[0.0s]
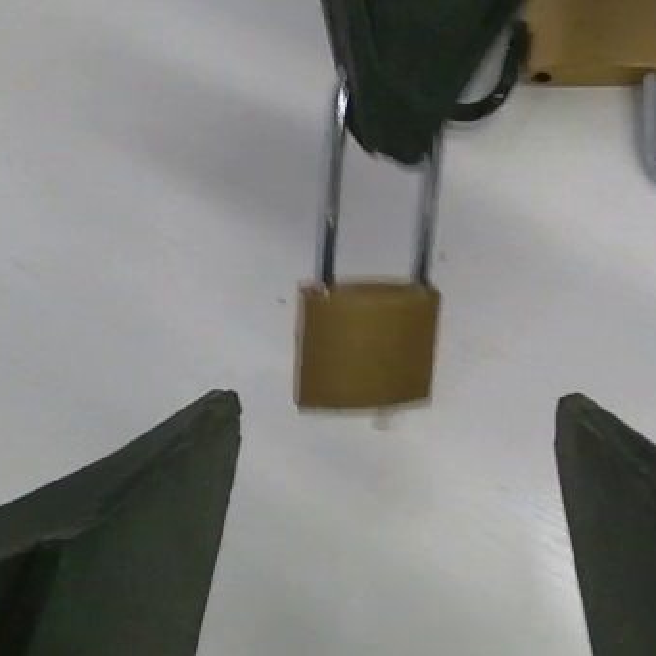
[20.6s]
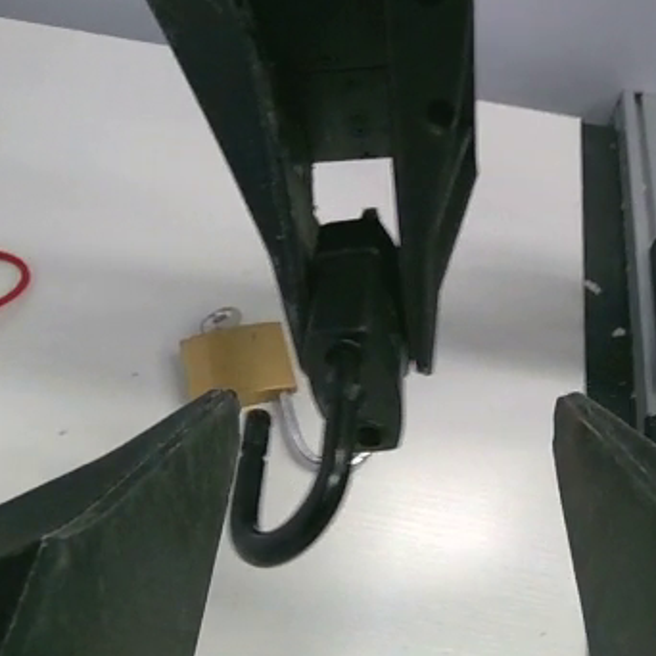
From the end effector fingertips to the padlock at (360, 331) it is 5 cm.
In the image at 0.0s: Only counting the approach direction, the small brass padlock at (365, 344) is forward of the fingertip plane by 1 cm.
